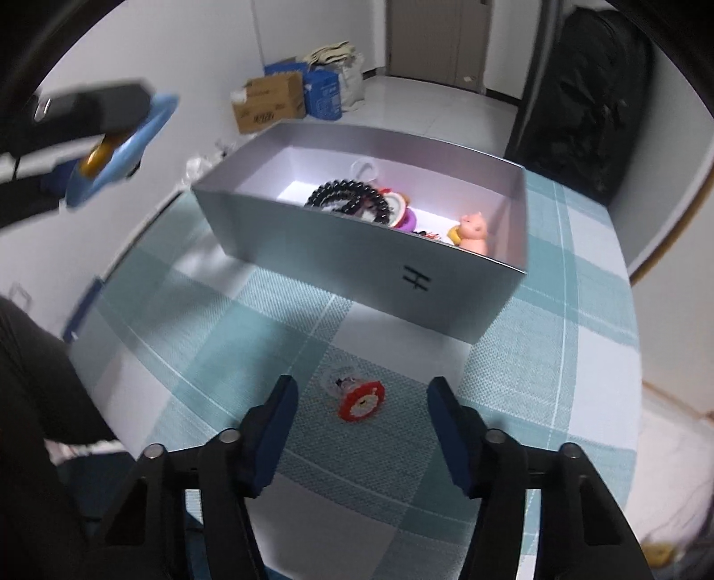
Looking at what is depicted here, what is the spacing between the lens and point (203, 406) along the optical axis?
0.126 meters

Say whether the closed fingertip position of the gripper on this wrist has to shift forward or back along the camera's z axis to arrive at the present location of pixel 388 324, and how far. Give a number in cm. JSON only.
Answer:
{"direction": "forward", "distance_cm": 2.1}

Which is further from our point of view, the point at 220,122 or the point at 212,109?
the point at 220,122

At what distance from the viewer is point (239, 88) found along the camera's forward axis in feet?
2.592

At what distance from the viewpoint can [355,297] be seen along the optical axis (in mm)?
153

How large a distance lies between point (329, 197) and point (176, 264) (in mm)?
130

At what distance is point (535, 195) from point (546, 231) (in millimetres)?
56

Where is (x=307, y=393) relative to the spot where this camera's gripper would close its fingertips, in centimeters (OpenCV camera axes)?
(-2.9, 0.5, 0.2)

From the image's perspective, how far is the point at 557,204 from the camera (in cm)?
21.0

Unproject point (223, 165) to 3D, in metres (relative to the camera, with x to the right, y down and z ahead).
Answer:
(-0.091, -0.094, 0.144)

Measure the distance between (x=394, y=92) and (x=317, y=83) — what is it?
0.861 m

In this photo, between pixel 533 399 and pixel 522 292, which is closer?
pixel 533 399

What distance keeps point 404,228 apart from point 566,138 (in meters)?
0.367

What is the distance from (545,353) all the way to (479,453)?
103mm

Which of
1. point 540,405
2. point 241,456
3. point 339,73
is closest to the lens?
point 241,456

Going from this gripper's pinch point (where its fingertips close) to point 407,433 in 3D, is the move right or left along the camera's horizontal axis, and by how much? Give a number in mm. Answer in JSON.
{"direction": "right", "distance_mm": 19}

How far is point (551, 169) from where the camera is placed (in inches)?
12.98

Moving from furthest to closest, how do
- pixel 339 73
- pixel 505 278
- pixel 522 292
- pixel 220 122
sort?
pixel 339 73 → pixel 220 122 → pixel 522 292 → pixel 505 278

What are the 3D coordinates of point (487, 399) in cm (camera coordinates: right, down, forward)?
(6.3, 4.6, 12.6)

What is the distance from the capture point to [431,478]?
0.108 metres

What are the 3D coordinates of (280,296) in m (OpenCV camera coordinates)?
(-0.050, -0.008, 0.161)

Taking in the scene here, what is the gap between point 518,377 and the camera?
0.131m

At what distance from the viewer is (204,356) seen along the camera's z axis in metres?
0.141

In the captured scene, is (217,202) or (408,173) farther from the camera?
(408,173)

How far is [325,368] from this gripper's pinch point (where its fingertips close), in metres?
0.023

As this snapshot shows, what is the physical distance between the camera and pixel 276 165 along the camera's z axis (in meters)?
0.192

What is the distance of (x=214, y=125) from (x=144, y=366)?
1.146 m
